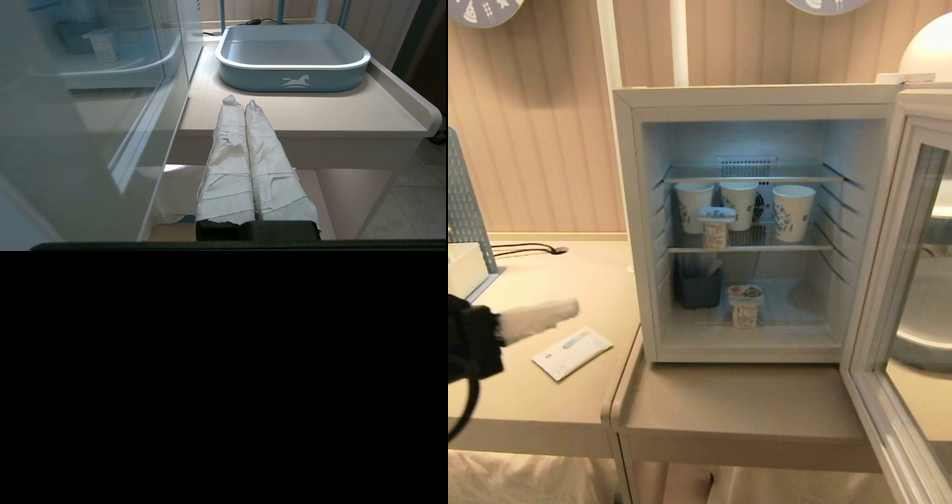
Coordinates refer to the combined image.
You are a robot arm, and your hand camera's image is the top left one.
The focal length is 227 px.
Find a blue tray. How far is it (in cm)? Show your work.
Pixel: (293, 74)
Edges: (215, 55), (370, 55)
Size in the image = 370 − 215 = 155 px
Actual size ≈ 34.2 cm
Distance from the camera = focal length × actual size / size in the image = 227 × 34.2 / 155 = 50.1 cm
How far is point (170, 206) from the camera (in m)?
0.728
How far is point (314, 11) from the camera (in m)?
0.929
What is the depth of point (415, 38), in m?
2.005
